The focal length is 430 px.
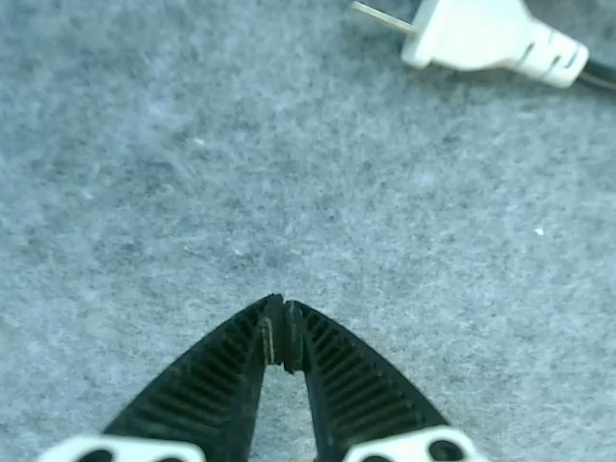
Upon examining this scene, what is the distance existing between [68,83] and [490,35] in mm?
96

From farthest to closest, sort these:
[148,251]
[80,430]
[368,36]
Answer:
[80,430] > [148,251] > [368,36]

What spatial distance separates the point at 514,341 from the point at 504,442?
46 mm

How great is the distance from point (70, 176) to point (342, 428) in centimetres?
9.3

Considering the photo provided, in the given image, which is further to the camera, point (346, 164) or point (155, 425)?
point (346, 164)

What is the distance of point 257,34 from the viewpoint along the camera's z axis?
0.099 metres

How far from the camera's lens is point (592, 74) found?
9.9cm

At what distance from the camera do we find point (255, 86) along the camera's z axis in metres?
0.104

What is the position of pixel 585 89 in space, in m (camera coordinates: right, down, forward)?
(0.064, -0.034, 0.104)

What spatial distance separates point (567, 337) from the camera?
0.449 ft

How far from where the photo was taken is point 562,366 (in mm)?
142

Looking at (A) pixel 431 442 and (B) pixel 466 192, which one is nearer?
(A) pixel 431 442

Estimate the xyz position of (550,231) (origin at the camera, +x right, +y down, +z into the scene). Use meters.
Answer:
(0.064, 0.000, 0.121)

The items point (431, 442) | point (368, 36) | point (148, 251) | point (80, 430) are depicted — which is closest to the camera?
point (431, 442)

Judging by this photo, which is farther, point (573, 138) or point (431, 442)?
point (573, 138)

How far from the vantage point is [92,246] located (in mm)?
125

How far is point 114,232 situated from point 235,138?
0.045 metres

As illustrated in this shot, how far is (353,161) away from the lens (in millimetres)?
112

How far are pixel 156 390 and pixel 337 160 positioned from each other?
0.221ft

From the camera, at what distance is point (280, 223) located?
0.120 metres

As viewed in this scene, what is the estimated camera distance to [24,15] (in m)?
0.098

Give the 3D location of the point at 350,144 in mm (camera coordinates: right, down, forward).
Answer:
(8, -22, 110)

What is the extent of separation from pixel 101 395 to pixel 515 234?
0.475 feet
